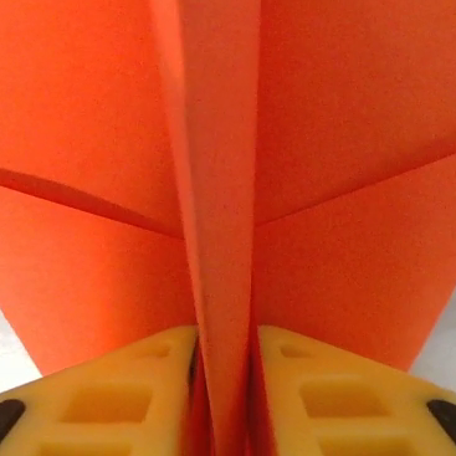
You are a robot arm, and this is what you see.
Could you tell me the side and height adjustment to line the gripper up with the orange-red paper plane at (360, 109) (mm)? 21 millimetres right, 46 millimetres up
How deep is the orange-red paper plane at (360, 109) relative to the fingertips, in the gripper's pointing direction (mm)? 6 millimetres
